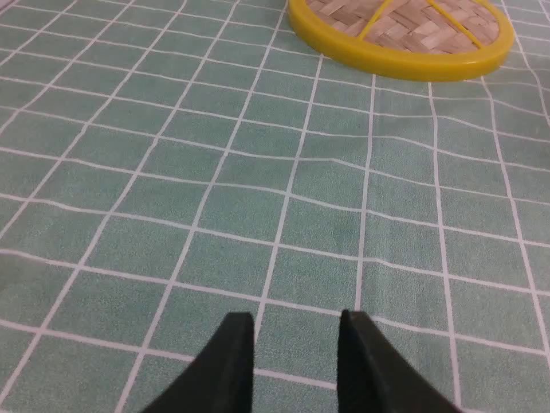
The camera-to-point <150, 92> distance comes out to 0.397m.
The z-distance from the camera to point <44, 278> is 0.261m.
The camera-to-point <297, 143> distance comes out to 0.367m.
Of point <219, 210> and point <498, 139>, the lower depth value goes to point <219, 210>.
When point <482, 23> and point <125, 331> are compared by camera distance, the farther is point <482, 23>.
